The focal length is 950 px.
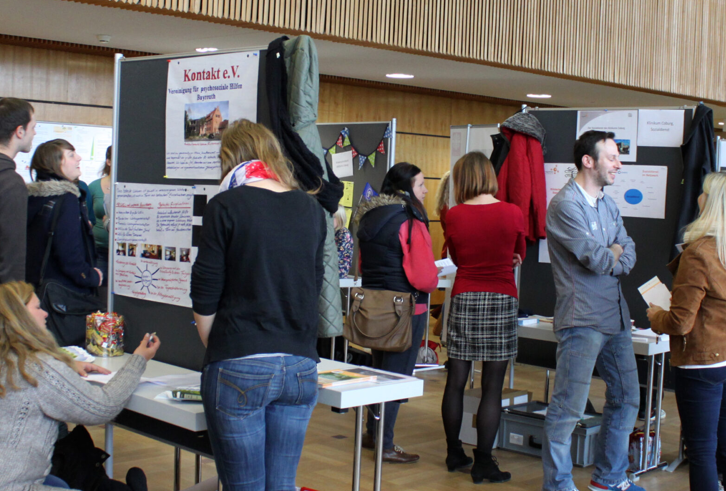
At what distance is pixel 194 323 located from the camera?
11.2ft

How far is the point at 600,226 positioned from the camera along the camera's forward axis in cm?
415

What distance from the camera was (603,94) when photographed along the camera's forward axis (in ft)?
38.1

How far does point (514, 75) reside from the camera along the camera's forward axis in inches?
398

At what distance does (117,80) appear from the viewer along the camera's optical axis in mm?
3674

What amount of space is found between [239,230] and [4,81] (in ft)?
21.0

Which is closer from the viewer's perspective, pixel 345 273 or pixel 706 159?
pixel 706 159

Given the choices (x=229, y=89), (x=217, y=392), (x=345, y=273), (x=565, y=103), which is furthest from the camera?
(x=565, y=103)

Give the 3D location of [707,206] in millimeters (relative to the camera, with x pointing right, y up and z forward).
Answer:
(1228, 137, 3515)

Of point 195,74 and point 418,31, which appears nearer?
point 195,74

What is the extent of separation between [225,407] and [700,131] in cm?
336

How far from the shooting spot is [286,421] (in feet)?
8.68

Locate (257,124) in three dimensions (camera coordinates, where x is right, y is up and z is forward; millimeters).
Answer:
(-317, 363, 2844)

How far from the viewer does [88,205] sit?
21.6 ft

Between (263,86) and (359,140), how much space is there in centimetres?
551

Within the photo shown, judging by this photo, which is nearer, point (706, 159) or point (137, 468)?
point (137, 468)

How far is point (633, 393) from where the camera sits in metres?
4.35

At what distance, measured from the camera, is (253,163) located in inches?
106

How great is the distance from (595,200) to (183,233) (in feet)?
6.03

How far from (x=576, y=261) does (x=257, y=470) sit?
202 cm

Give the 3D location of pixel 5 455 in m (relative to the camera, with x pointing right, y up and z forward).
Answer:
(-1.00, -0.59, 2.57)

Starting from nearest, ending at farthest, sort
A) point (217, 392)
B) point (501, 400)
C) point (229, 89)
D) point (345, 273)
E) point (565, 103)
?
point (217, 392) < point (229, 89) < point (501, 400) < point (345, 273) < point (565, 103)

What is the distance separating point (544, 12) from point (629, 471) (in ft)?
18.9
